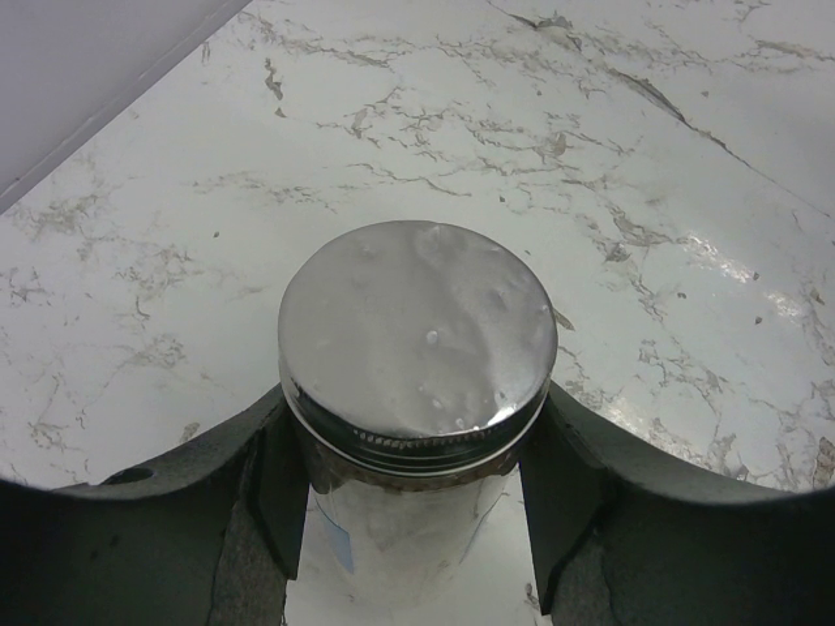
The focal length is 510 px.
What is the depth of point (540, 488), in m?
0.113
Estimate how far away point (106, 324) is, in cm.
26.2
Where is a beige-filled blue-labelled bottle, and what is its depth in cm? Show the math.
Position in the image: (419, 331)
Edge pixels: (301, 441), (551, 369)
Size in the image = sqrt((551 - 301)^2 + (441 - 369)^2) = 260 px
Real size ≈ 5.2 cm
Distance from the camera = focal length * real size / size in the image = 510 * 5.2 / 260 = 10.2 cm
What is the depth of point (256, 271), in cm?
26.7
